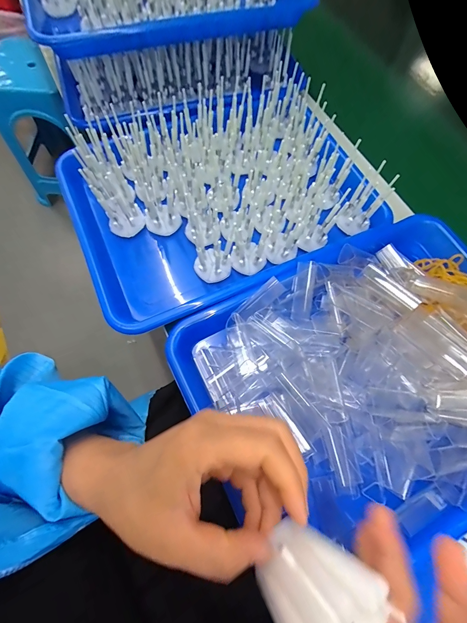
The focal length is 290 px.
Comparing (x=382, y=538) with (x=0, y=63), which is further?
(x=0, y=63)

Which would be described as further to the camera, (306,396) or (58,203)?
(58,203)

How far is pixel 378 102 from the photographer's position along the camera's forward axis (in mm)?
1161

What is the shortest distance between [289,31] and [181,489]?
0.509 metres

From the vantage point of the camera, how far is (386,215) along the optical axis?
12.61 inches

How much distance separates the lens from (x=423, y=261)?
1.068 feet

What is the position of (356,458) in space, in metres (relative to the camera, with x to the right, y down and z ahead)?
(0.101, 0.121, 0.238)

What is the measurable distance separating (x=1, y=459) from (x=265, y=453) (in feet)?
0.645

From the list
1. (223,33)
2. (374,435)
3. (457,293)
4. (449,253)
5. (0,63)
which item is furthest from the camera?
(0,63)

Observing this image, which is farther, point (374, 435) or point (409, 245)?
point (409, 245)

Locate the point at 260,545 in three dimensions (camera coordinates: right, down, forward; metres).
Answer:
(0.014, 0.124, 0.153)

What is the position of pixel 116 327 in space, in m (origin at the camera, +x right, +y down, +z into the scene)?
(-0.106, 0.015, 0.261)

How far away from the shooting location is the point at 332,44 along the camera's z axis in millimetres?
1209

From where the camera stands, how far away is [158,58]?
14.00 inches

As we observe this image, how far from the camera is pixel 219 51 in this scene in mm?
372

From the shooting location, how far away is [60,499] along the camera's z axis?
0.188 m

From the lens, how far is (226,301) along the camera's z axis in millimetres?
279

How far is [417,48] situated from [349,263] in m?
1.482

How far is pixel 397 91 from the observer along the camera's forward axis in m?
1.242

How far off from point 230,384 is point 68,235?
1636 mm

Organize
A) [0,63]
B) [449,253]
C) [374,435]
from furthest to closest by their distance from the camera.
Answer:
[0,63], [449,253], [374,435]

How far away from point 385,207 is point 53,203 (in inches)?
56.75

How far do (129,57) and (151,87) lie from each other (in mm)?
45
